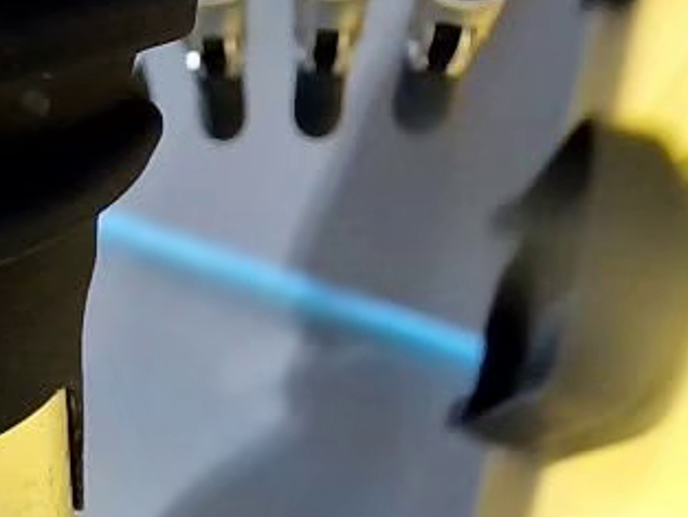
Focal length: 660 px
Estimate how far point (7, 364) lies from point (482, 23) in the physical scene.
Measured in 3D, the distance from point (482, 23) to point (7, 364) is 116 millimeters.
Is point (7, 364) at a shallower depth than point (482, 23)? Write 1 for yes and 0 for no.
1
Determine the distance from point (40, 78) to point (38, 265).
Measured in 3D, the distance from point (40, 78) to point (38, 265) is 25 millimeters.
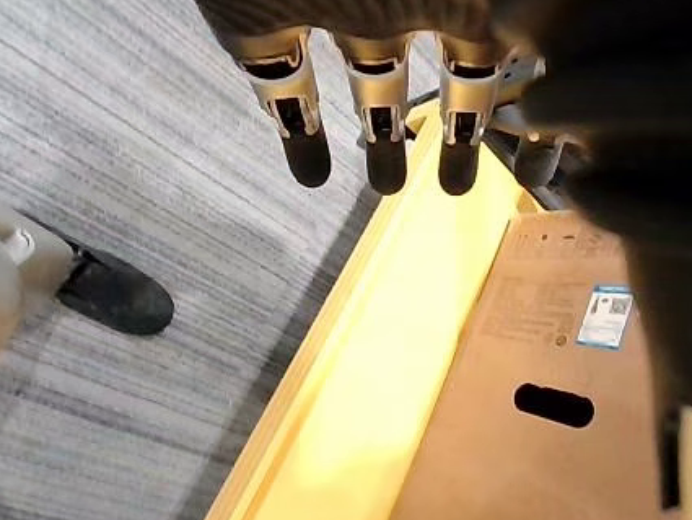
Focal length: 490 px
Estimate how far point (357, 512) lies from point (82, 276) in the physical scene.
Measured in 3D, the distance from point (82, 276) to point (357, 512) is 364 millimeters.
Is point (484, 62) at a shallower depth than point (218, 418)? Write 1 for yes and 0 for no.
1
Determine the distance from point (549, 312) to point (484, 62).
Measured in 3D, the distance from point (549, 312) to point (484, 62) is 402 millimeters.
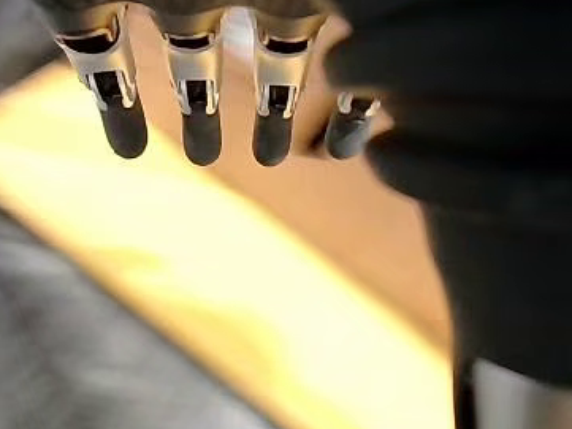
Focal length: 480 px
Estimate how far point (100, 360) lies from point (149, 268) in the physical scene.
Measured in 3D, the distance from point (149, 268) to point (100, 360) is 201 millimeters.
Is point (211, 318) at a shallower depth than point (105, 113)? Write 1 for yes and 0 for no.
0
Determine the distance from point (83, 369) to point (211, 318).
Measured in 3D, the distance from point (83, 369) to point (211, 318) is 220 millimeters.
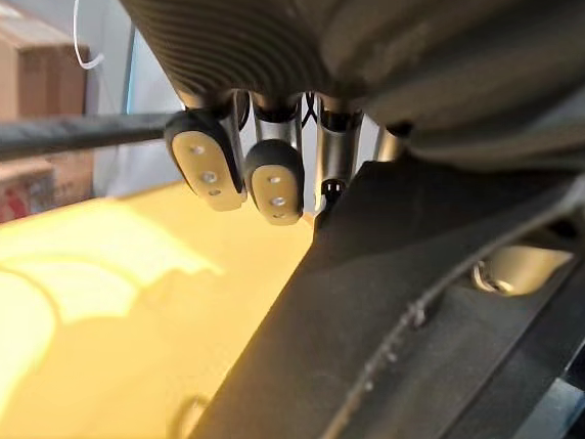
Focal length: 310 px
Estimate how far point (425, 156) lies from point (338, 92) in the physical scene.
Measured in 3D, the distance from point (338, 92) to point (425, 156) is 26 millimeters.
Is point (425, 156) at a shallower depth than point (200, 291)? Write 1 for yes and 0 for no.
1
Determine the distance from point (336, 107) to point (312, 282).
Measured in 3D, the distance from point (336, 107) to point (312, 282) is 59 millimeters.
